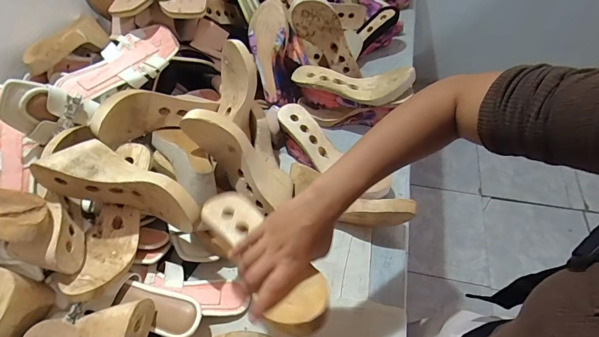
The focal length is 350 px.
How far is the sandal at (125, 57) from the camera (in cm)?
65.8
